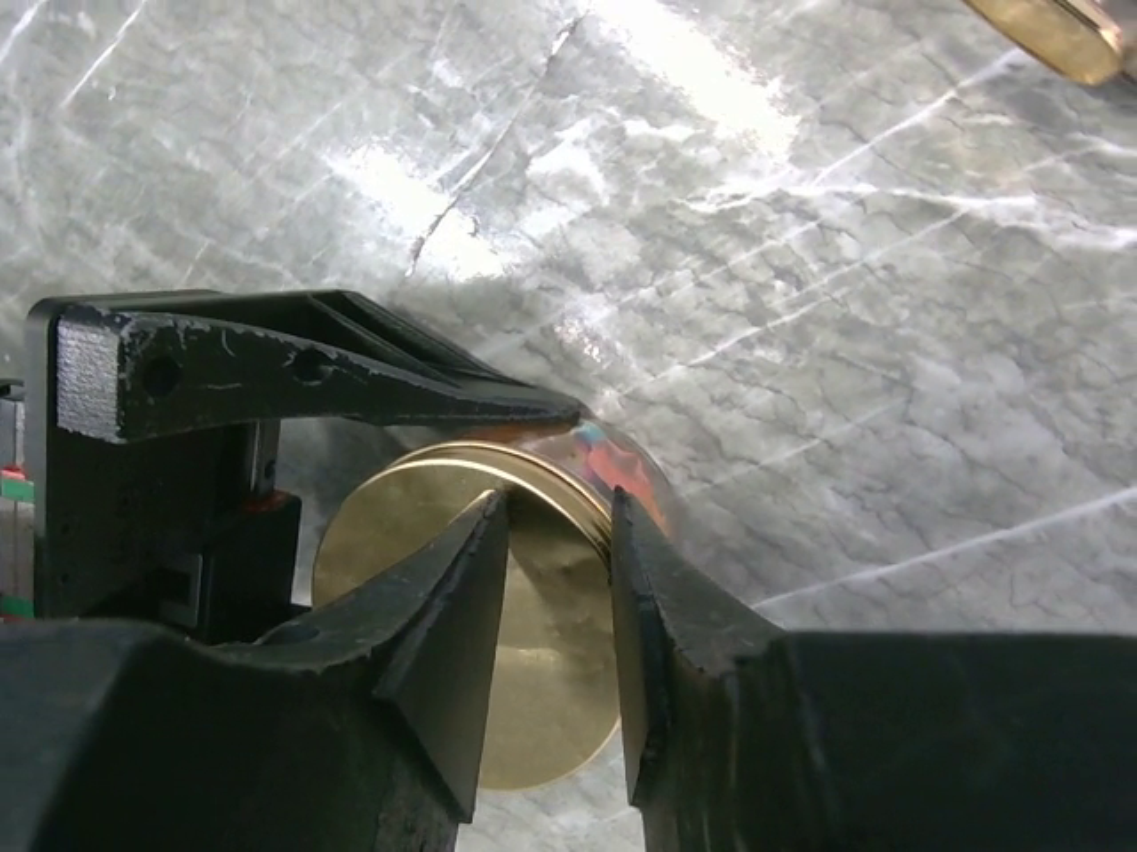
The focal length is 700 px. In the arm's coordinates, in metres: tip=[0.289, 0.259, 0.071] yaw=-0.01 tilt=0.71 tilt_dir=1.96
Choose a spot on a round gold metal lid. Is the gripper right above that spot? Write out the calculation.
Round gold metal lid: pixel (555, 702)
Spot straight below the gripper: (557, 508)
Gap right in the image ≈ 0.001 m
Gap up in the image ≈ -0.043 m
Image right, in the arm's axes = (cos(yaw), sin(yaw)) = (cos(-0.01), sin(-0.01)) = (1.000, -0.010)
Image up, in the arm's axes = (-sin(yaw), cos(yaw)) = (0.010, 1.000)
Move = gap right * image right + gap up * image up = 0.001 * (1.000, -0.010) + (-0.043) * (0.010, 1.000) = (0.001, -0.043) m
Goal = tip + move = (0.289, 0.259) + (0.001, -0.043) = (0.290, 0.216) m
Distance to move = sqrt(0.001^2 + (-0.043)^2) = 0.043 m
Lined up (within 0.02 m)? 0.043 >= 0.02, so no
